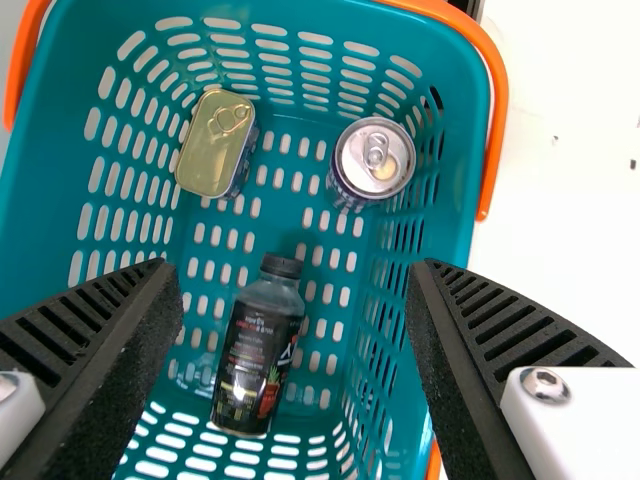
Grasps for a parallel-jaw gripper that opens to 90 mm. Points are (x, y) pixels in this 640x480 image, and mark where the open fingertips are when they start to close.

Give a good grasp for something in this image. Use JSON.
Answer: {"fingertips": [[219, 328], [307, 350]]}

